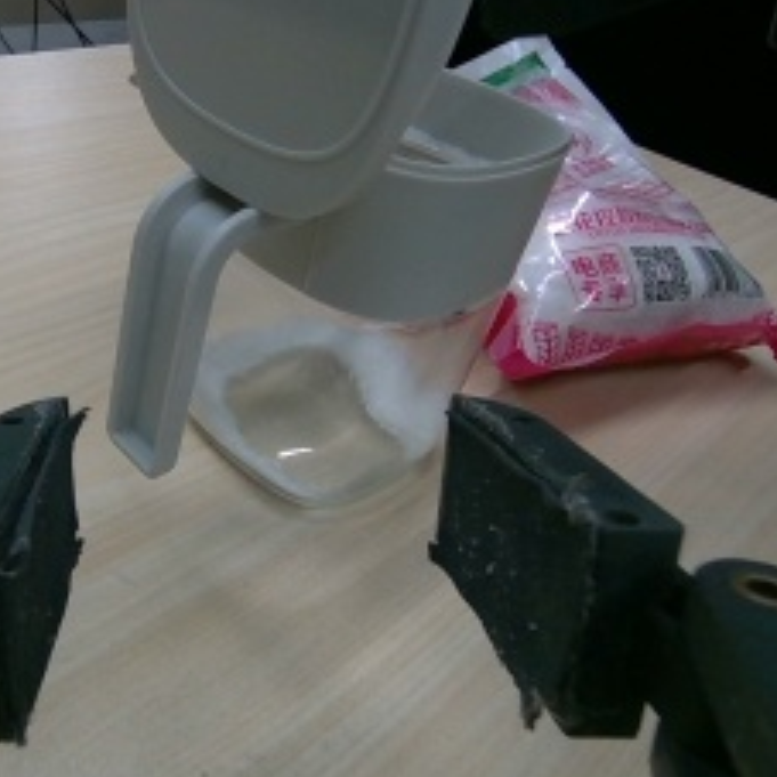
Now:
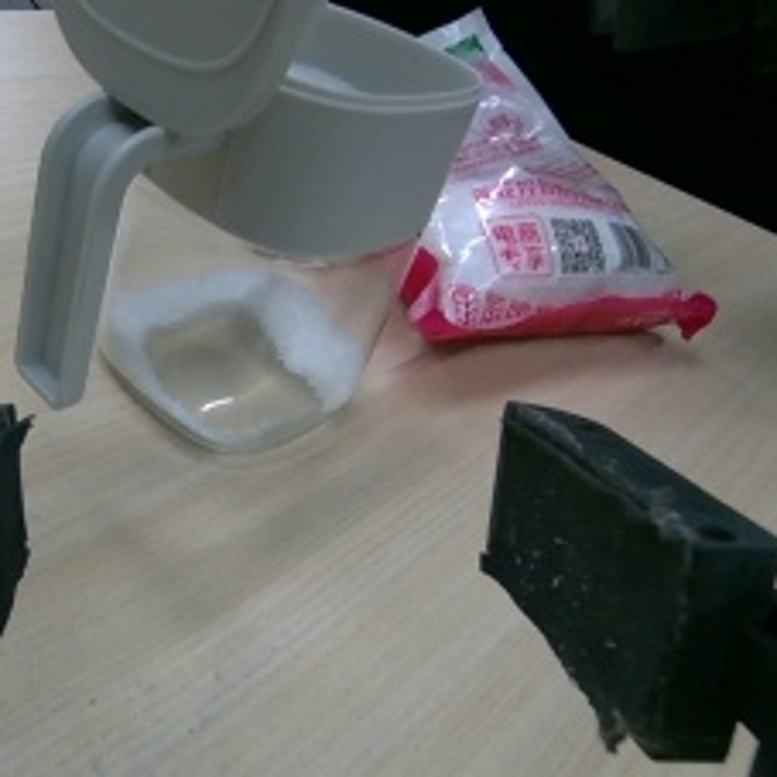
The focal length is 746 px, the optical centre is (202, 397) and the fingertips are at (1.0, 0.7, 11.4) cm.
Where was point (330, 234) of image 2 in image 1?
[419, 299]
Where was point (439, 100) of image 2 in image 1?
[530, 164]
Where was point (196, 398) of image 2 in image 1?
[276, 447]
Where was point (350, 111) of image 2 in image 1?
[444, 182]
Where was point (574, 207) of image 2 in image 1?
[655, 234]
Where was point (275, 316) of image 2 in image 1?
[360, 372]
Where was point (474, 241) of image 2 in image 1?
[551, 275]
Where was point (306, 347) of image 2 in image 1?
[389, 398]
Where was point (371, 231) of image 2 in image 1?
[459, 293]
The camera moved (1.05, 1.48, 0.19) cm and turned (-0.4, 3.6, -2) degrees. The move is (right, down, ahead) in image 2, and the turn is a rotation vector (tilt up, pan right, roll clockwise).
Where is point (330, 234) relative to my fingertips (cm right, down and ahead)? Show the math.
In image 1: (419, 299)
Lens distortion: small
Corrected for the turn = (419, 299) rotated by (0.4, -3.6, 2) degrees = (372, 302)
Parallax in y = 302 − 234 = 68 px
Pixels from centre = 302 − 397 = -95 px
Depth = (focal length × move down − pixels from centre × move ahead) / parallax = (746 × 1.48 − (-95) × 0.19) / 68 = (1104.08 − (-18.05)) / 68 = 1122.13 / 68 = 16.5 cm
Right of the camera = (x − centre x) × depth / focal length = (330 − 202) × 16.5 / 746 = 2.8 cm
Down from the camera = (y − centre y) × depth / focal length = (234 − 397) × 16.5 / 746 = -3.6 cm
Offset = (right, down, depth) − fingertips = (2.8, -3.6, 16.5) − (1.0, 0.7, 11.4) = (1.8, -4.3, 5.1) cm
If I closed now, would that point be between the fingertips? no
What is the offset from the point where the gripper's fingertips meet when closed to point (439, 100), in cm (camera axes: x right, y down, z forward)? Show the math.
In image 1: (530, 164)
Lens distortion: small
Corrected for the turn = (530, 164) rotated by (0.4, -3.6, 2) degrees = (484, 175)
Parallax in y = 175 − 100 = 75 px
Pixels from centre = 175 − 397 = -222 px
Depth = (focal length × move down − pixels from centre × move ahead) / parallax = (746 × 1.48 − (-222) × 0.19) / 75 = (1104.08 − (-42.18)) / 75 = 1146.26 / 75 = 15.3 cm
Right of the camera = (x − centre x) × depth / focal length = (439 − 202) × 15.3 / 746 = 4.9 cm
Down from the camera = (y − centre y) × depth / focal length = (100 − 397) × 15.3 / 746 = -6.1 cm
Offset = (right, down, depth) − fingertips = (4.9, -6.1, 15.3) − (1.0, 0.7, 11.4) = (3.9, -6.8, 3.9) cm
If I closed now, would that point be between the fingertips? no
